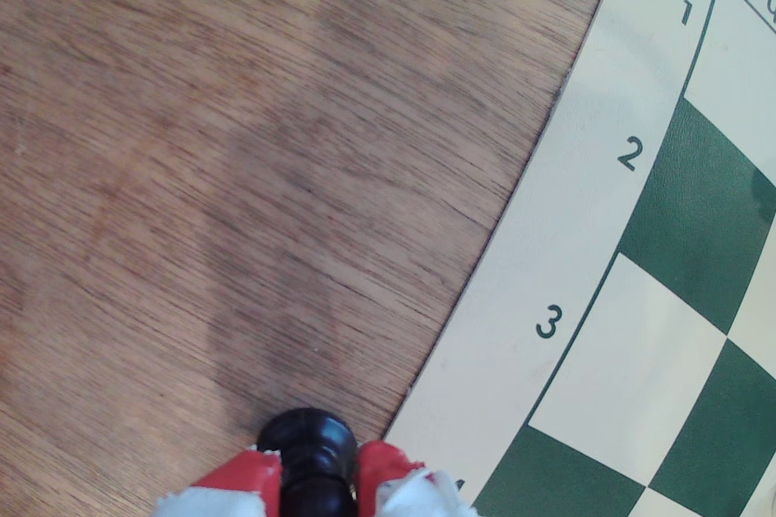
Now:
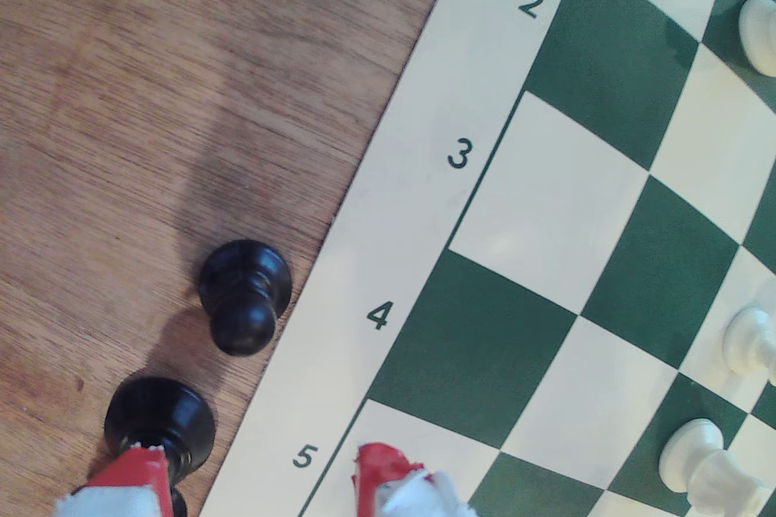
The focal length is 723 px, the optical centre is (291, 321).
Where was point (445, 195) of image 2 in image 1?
[530, 367]
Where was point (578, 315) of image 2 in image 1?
[646, 487]
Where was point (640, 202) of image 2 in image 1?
[716, 368]
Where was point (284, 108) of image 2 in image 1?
[365, 262]
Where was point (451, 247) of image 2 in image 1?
[530, 422]
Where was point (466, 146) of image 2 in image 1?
[556, 313]
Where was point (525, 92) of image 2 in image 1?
[619, 254]
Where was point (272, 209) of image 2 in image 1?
[341, 377]
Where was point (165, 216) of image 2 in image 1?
[219, 376]
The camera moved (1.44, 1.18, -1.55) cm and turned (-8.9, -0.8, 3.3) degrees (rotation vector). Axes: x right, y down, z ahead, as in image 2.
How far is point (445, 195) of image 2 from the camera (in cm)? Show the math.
In image 1: (530, 367)
Lens distortion: too large to triangulate
Depth by eye ≈ 14.1 cm
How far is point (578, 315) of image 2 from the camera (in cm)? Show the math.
In image 1: (646, 487)
Lens distortion: too large to triangulate
Depth by eye ≈ 15.1 cm
